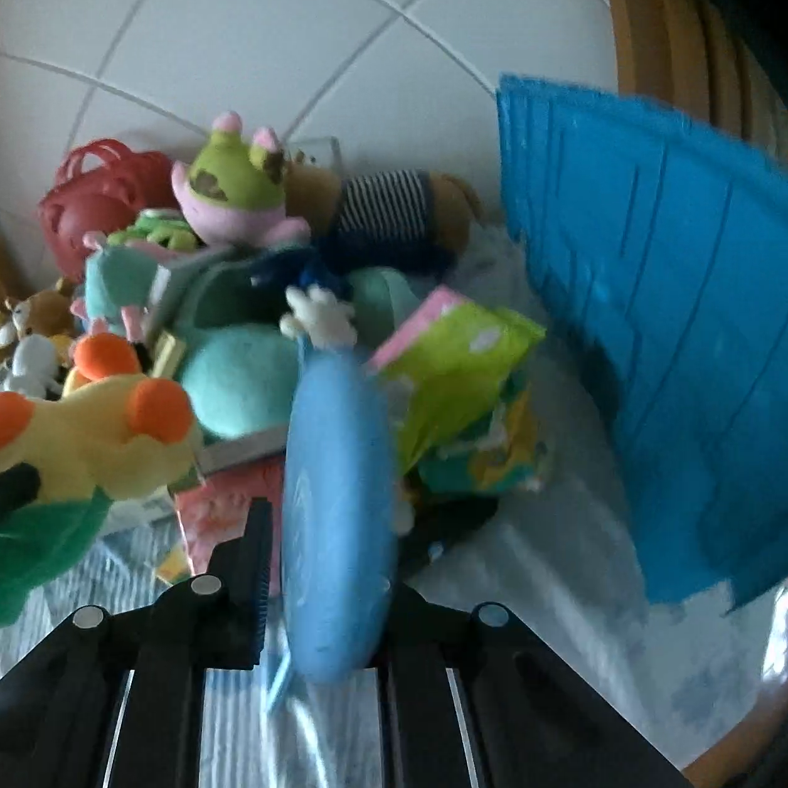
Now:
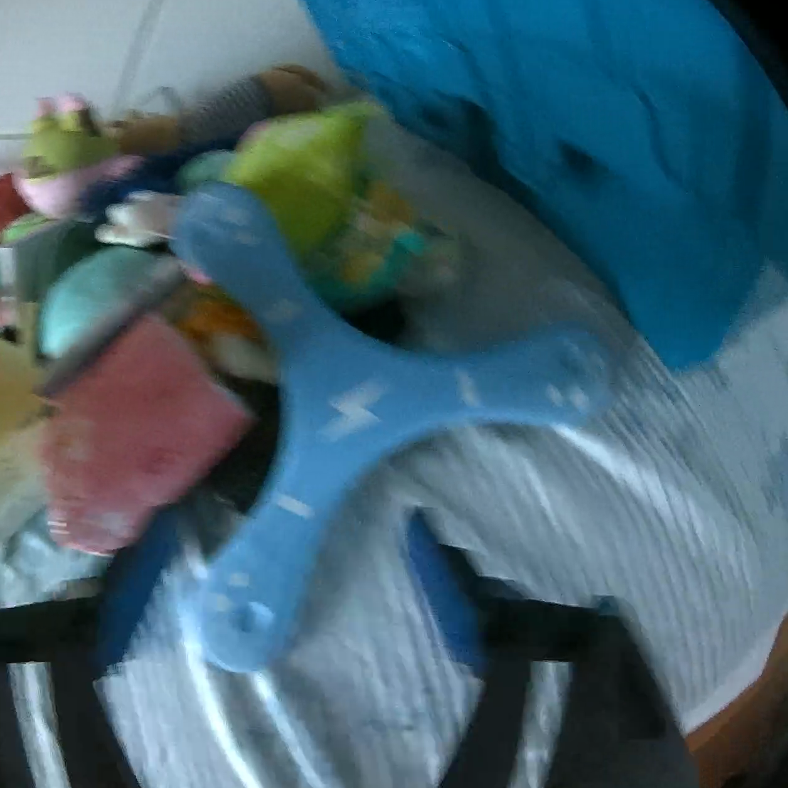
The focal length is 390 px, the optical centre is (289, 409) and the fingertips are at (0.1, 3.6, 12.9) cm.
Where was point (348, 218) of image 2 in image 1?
[488, 420]
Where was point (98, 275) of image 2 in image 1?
[259, 354]
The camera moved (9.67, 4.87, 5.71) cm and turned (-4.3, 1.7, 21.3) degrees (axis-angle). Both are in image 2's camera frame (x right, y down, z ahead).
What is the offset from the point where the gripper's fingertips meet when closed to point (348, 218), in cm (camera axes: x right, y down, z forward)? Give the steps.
Same point in image 1: (488, 420)
Lens distortion: too large to triangulate
Depth by eye: about 21.4 cm
Right of the camera: about 3.6 cm
Down from the camera: about -11.5 cm
From the fingertips = (right, down, depth) - fingertips = (3.6, -11.5, 21.4) - (0.1, 3.6, 12.9) = (3.5, -15.1, 8.5) cm
If I closed now, would that point be between the fingertips? no
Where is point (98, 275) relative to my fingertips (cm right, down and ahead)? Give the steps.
Same point in image 1: (259, 354)
Lens distortion: too large to triangulate
Depth by eye: about 26.0 cm
Right of the camera: about -14.6 cm
Down from the camera: about -10.2 cm
From the fingertips = (right, down, depth) - fingertips = (-14.6, -10.2, 26.0) - (0.1, 3.6, 12.9) = (-14.7, -13.8, 13.1) cm
If I closed now, would that point be between the fingertips? no
